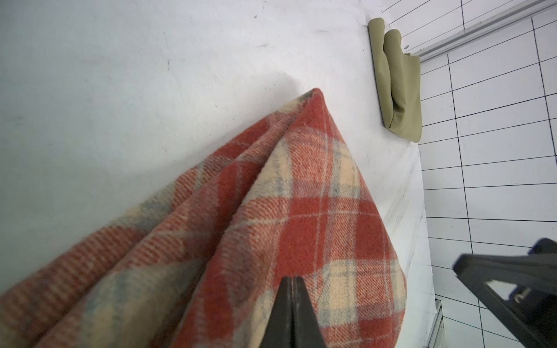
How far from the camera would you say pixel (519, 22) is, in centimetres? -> 47.8 centimetres.
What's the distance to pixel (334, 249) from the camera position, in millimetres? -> 168 millimetres.
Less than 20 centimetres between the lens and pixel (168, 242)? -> Yes.
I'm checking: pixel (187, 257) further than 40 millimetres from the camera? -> Yes.
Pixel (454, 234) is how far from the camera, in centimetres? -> 55.9 centimetres.
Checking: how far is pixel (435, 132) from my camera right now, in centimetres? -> 59.4 centimetres.
